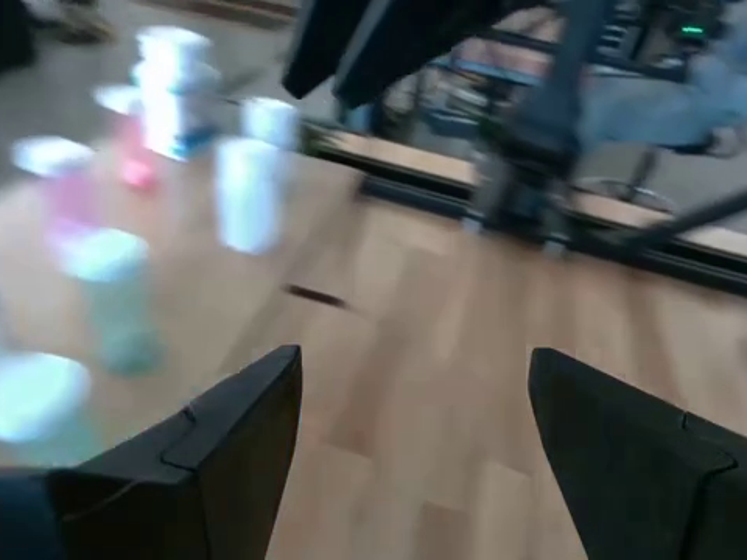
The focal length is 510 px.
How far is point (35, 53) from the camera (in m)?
3.06
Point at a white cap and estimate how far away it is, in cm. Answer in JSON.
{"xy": [22, 397], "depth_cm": 14.2}
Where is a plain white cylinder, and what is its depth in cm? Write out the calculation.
Location: (246, 181)
Edge pixels: (249, 139), (249, 252)
Span in the image = 252 - 139 = 113 px
Physical span ≈ 6.7 cm
Depth = focal length * physical span / span in the image = 510 * 6.7 / 113 = 30.2 cm
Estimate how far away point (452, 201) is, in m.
0.67
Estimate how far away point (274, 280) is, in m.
0.29
